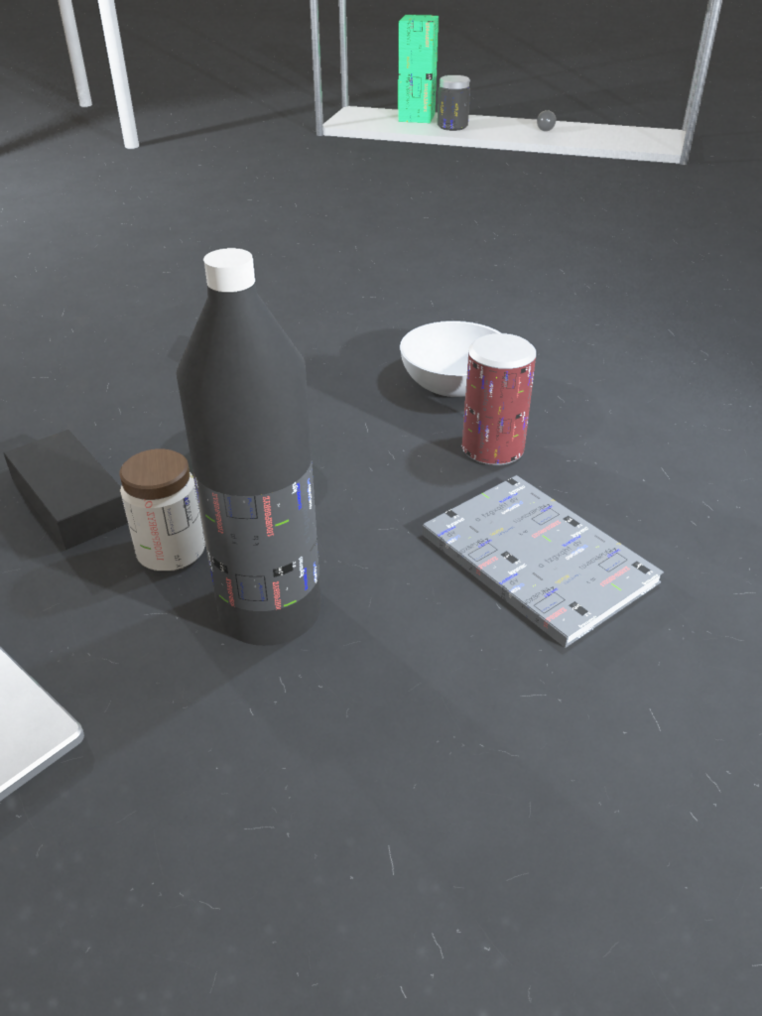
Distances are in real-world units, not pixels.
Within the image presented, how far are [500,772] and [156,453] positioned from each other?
389mm

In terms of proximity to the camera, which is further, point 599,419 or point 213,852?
point 599,419

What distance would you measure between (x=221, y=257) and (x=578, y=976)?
484mm

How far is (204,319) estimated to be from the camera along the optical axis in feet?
1.808

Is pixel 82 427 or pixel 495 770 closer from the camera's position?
pixel 495 770

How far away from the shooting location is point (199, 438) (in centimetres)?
58.3

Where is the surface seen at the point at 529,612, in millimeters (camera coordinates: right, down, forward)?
(124, 88, 717)

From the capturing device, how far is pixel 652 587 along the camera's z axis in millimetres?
749

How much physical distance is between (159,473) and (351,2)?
10.046 feet

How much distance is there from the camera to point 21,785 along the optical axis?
1.954ft

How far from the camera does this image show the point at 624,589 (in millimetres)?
730

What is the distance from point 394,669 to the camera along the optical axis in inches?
26.74

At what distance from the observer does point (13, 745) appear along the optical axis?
61.0 centimetres

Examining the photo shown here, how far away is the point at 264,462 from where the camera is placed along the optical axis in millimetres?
587

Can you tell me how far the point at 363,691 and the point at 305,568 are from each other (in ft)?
0.346

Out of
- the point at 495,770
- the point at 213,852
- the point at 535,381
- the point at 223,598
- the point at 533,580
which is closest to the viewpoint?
the point at 213,852

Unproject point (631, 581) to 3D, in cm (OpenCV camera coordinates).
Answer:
(21.6, 6.4, 73.7)
